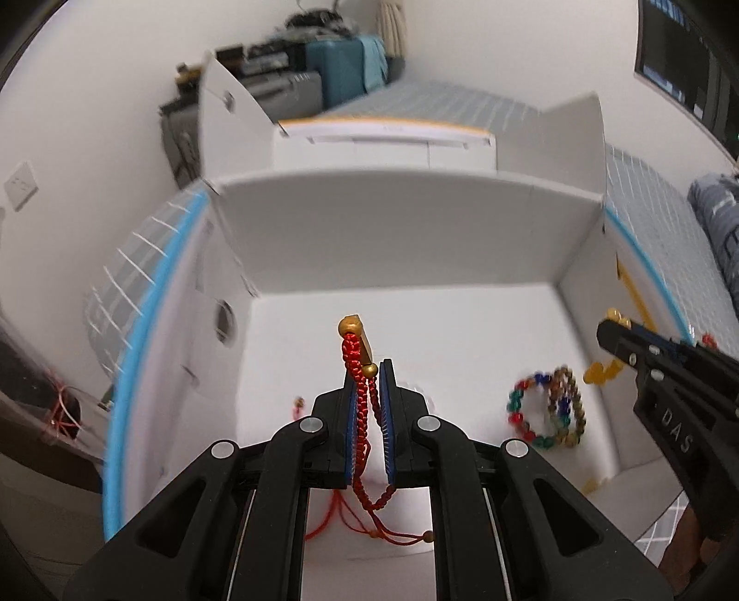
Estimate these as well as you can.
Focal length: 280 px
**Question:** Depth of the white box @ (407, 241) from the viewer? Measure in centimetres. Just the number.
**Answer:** 21.9

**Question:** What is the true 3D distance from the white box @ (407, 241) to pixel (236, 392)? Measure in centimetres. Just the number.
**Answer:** 17.9

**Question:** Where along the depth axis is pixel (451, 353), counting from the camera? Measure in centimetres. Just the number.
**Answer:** 22.5

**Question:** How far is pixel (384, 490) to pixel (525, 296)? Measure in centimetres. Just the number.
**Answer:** 22.7

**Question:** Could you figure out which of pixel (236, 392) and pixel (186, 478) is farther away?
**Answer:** pixel (236, 392)

